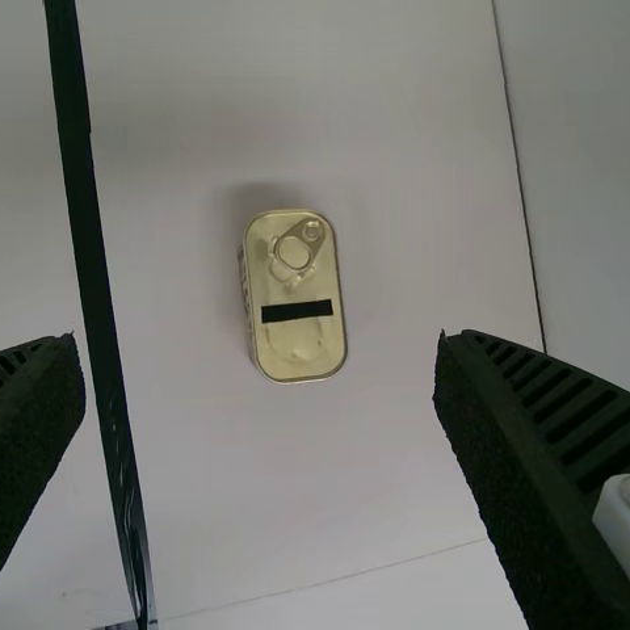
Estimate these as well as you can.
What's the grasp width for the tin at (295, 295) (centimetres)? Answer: roughly 5.8 cm
